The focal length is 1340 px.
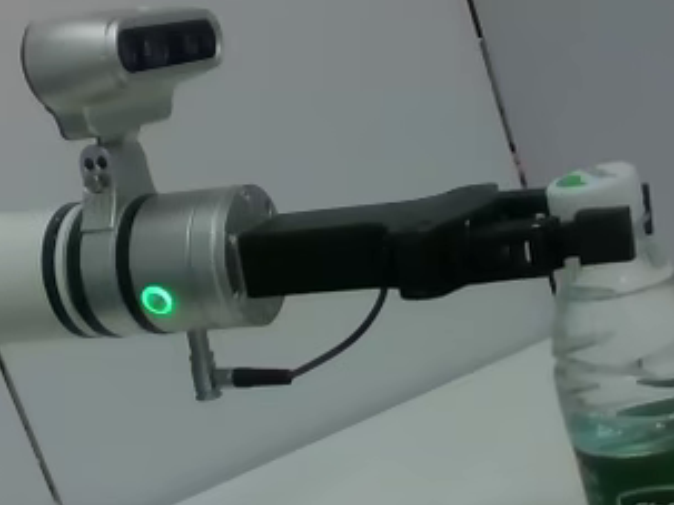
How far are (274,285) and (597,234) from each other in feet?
0.408

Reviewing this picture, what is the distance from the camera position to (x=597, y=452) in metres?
0.492

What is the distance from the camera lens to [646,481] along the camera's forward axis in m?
0.485

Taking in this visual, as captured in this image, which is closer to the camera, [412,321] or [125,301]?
[125,301]

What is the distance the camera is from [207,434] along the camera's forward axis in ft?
3.075

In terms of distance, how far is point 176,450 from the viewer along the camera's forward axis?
930 millimetres

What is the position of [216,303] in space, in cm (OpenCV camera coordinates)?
(-4.7, 2.0, 52.5)

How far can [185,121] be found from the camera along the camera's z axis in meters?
0.915

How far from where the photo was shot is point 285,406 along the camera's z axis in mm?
958

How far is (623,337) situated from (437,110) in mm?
528

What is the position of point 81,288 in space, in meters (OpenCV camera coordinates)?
(-0.103, 0.014, 0.540)

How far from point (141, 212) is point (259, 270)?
0.187ft

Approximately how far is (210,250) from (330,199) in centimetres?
44.4

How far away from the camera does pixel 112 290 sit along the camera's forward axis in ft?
1.760

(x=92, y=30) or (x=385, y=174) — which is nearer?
(x=92, y=30)

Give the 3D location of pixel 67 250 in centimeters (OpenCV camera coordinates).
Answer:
(-10.8, -0.1, 54.3)

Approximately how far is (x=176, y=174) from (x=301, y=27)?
136mm

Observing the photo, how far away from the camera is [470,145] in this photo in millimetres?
1001

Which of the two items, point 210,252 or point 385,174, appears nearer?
point 210,252

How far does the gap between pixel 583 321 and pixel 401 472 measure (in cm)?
38.4

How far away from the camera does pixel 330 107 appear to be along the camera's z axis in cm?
95.4
